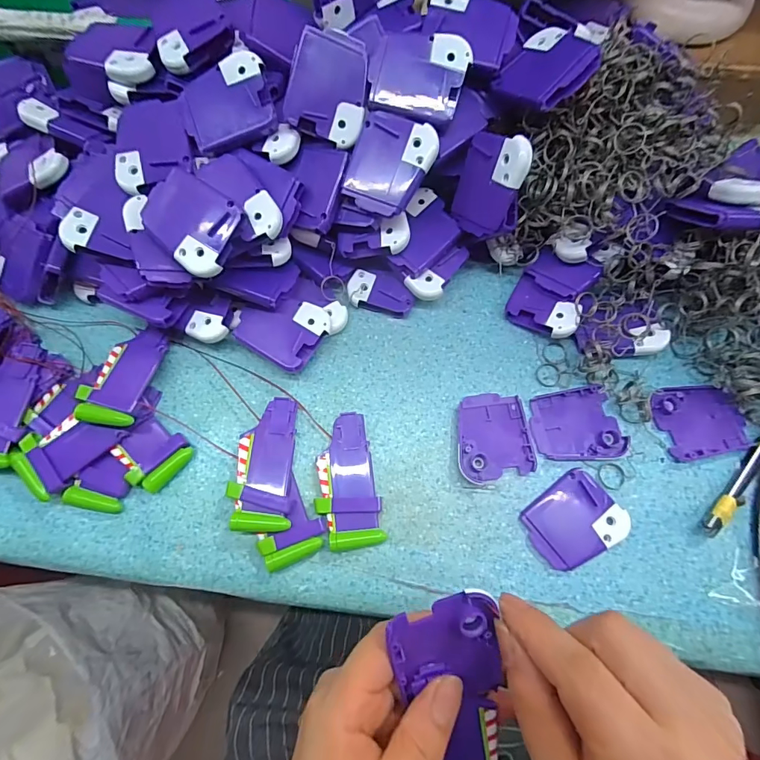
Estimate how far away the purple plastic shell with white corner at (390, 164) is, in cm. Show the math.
Endpoints: (409, 120), (370, 212)
Physical size ≈ 6.7 cm
Size in the image = √((409 - 370)² + (212 - 120)²) = 100 px
Focal length ≈ 430 px
Distance from the camera = focal length × physical size / size in the image = 430 × 6.7 / 100 = 28.8 cm
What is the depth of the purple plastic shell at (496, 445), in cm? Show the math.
Endpoints: (491, 393), (491, 483)
Physical size ≈ 6.4 cm
Size in the image = 483 - 393 = 90 px
Distance from the camera = focal length × physical size / size in the image = 430 × 6.4 / 90 = 30.6 cm
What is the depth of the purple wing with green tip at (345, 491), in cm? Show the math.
Endpoints: (339, 415), (367, 547)
Physical size ≈ 9.3 cm
Size in the image = √((367 - 339)² + (547 - 415)²) = 135 px
Distance from the camera = focal length × physical size / size in the image = 430 × 9.3 / 135 = 29.6 cm
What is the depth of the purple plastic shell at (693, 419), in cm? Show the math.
Endpoints: (653, 421), (745, 421)
Physical size ≈ 6.6 cm
Size in the image = 745 - 653 = 92 px
Distance from the camera = focal length × physical size / size in the image = 430 × 6.6 / 92 = 30.8 cm
